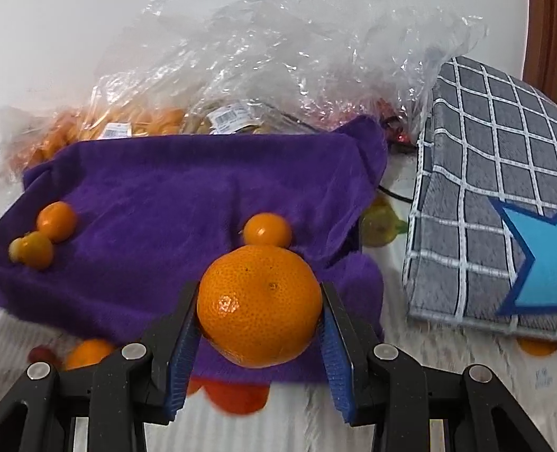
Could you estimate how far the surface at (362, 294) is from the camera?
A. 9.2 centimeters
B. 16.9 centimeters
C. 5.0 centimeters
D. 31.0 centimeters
B. 16.9 centimeters
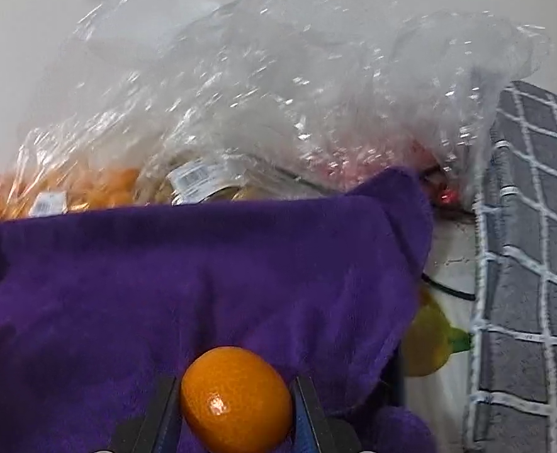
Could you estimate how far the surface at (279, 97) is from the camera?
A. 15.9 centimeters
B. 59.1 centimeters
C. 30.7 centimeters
C. 30.7 centimeters
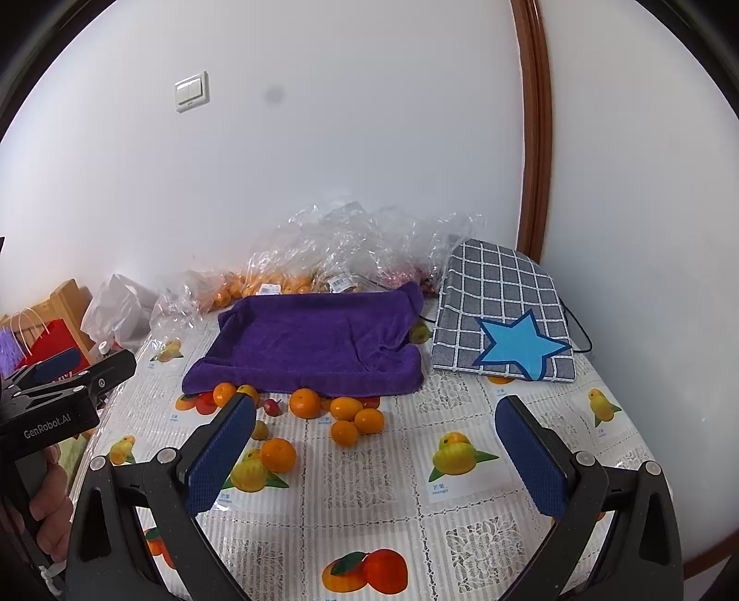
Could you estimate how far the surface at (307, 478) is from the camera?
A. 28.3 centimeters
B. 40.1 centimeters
A. 28.3 centimeters
